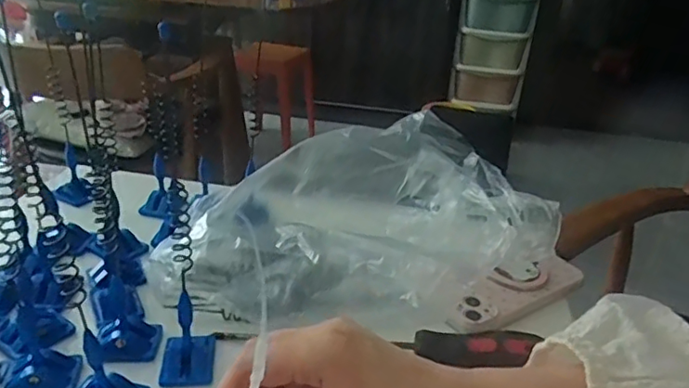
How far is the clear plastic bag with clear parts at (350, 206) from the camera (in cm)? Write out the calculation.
Edge pixels: (186, 283), (558, 203)
True size ≈ 33.2 cm
Apparent size = √((558 - 186)² + (283 - 203)²) = 381 px
Focal length ≈ 560 px
Distance = focal length · true size / apparent size = 560 · 33.2 / 381 = 48.8 cm
